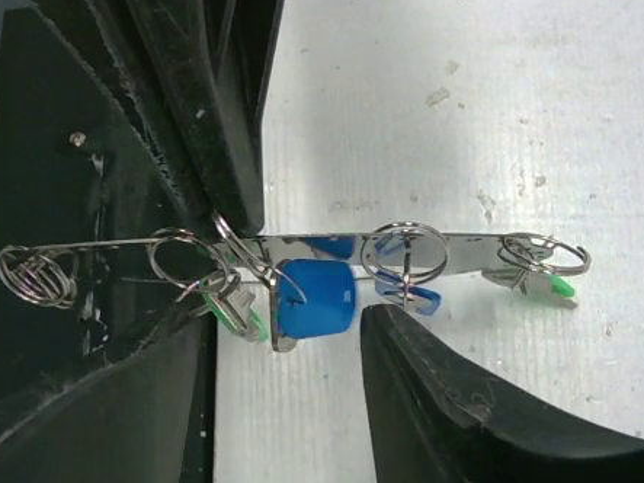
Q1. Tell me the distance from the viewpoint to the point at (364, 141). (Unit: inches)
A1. Depth: 12.2in.

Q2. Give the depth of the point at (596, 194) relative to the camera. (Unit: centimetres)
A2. Depth: 28.7cm.

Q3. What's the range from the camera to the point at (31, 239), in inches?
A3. About 12.8in.

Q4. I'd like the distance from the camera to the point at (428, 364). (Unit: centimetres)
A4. Roughly 10.2cm.

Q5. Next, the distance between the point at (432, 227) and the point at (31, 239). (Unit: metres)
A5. Straight line: 0.206m.

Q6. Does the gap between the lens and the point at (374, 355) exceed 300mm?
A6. No.

